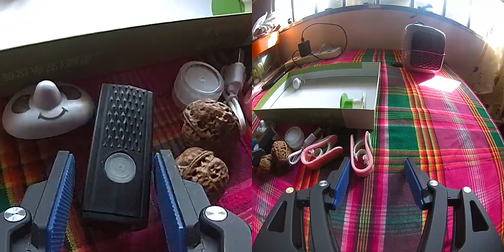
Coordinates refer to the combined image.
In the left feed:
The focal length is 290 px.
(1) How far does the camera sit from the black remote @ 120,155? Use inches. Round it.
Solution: I'd say 5 inches.
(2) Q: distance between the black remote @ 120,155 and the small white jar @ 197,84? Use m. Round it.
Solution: Around 0.06 meters.
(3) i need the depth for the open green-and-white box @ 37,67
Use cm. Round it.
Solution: Around 14 centimeters.
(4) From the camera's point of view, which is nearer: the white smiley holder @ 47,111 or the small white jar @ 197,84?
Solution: The white smiley holder, I think.
